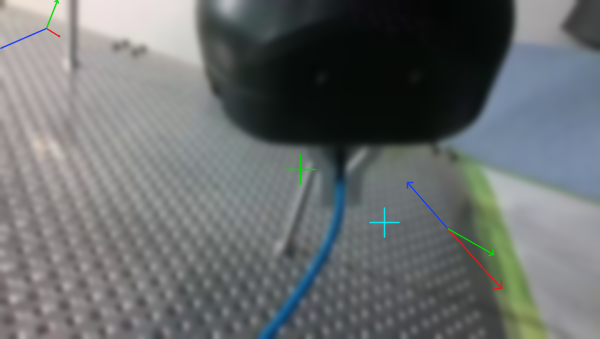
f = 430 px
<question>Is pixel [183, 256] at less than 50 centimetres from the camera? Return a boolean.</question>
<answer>true</answer>
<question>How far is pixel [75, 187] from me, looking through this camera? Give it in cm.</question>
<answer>36.1 centimetres</answer>
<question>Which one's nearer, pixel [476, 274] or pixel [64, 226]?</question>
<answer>pixel [64, 226]</answer>
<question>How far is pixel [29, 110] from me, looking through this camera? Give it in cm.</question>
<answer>44.5 centimetres</answer>
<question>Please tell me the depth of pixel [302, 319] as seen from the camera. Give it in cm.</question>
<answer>30.7 centimetres</answer>
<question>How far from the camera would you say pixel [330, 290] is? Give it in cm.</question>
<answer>34.1 centimetres</answer>
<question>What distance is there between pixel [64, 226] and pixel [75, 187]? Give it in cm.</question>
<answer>5.3 centimetres</answer>
